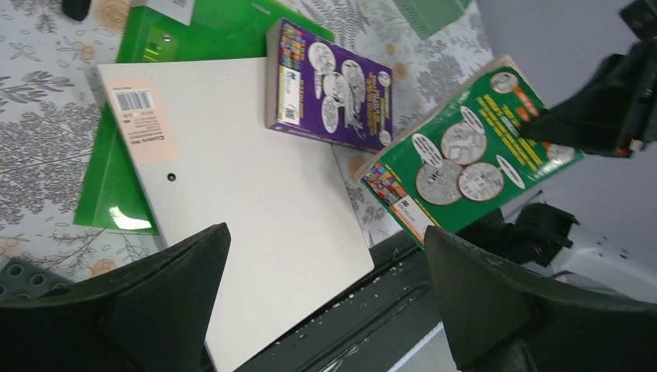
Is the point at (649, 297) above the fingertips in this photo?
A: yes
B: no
B
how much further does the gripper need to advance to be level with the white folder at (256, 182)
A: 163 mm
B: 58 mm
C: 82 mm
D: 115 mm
A
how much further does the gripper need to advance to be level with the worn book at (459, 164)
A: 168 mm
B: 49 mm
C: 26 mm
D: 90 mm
A
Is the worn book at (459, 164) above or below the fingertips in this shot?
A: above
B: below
A
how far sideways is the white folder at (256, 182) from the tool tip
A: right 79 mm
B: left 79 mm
B
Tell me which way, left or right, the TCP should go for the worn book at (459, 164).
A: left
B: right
B
